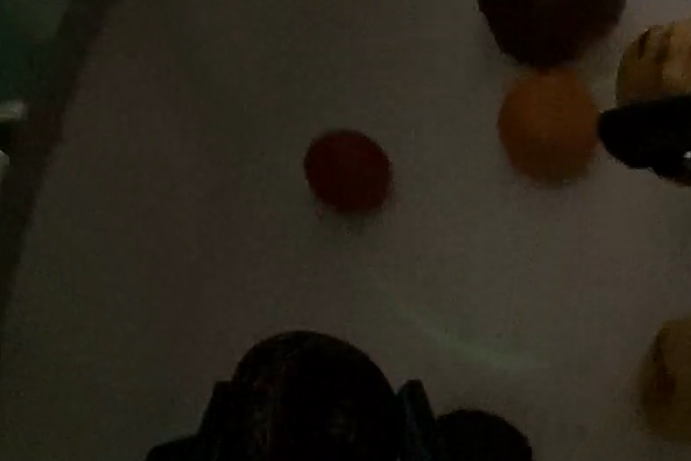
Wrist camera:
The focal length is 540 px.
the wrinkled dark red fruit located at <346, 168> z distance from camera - 7.9 inches
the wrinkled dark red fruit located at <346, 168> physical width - 1.3 inches
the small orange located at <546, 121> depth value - 7.0 inches
